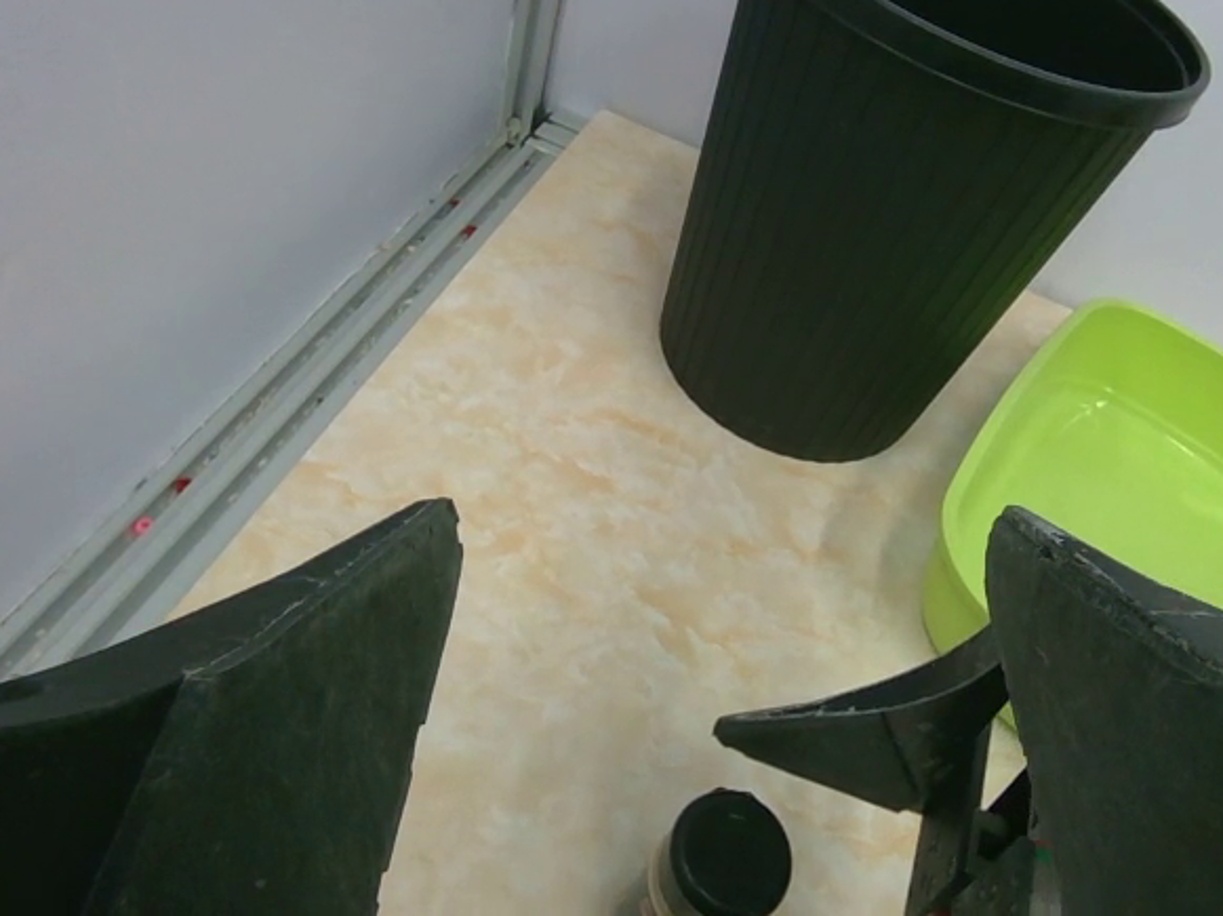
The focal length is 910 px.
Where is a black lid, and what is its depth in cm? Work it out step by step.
Position in the image: (727, 843)
Endpoints: (670, 852), (790, 852)
Span in the image = 790 − 670 = 120 px
Physical span ≈ 3.9 cm
Depth = focal length × physical span ÷ span in the image = 910 × 3.9 ÷ 120 = 29.6 cm
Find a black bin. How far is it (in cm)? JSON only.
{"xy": [963, 68], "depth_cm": 35.6}
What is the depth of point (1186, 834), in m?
0.085
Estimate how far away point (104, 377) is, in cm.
41.7
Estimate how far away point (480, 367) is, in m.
0.535
